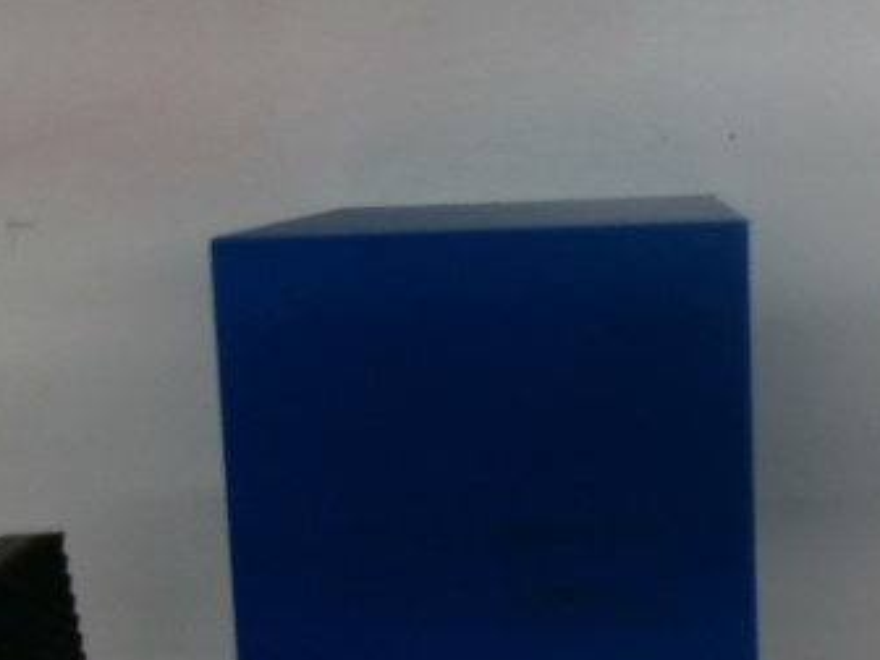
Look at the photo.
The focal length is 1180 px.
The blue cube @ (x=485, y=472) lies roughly 2.1 cm from the fingertips.
